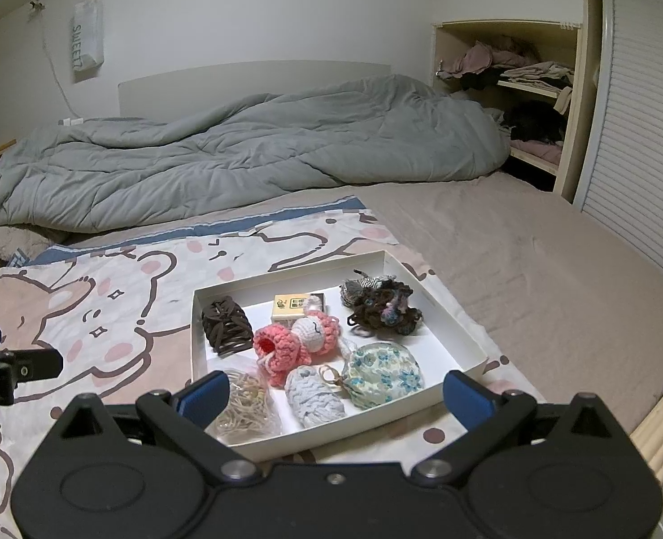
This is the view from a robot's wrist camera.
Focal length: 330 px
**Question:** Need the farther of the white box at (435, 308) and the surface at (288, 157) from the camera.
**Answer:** The surface at (288, 157)

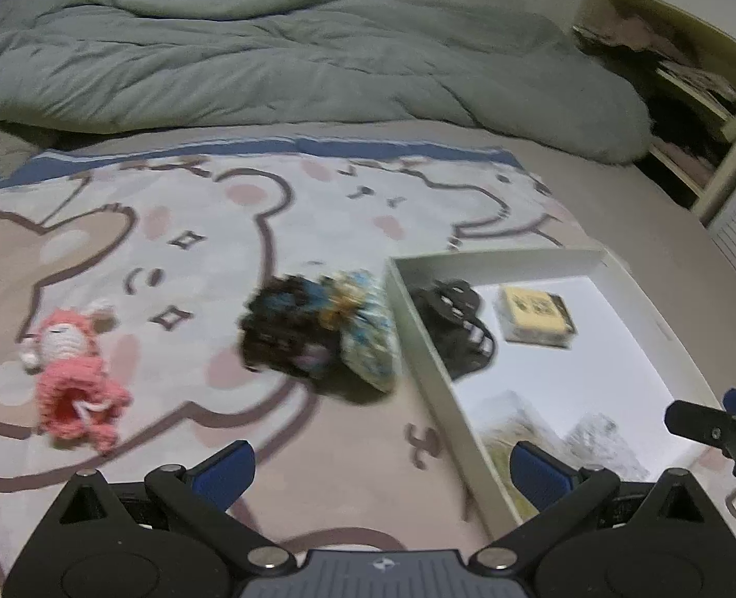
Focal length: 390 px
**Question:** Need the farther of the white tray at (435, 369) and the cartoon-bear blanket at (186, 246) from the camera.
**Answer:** The cartoon-bear blanket

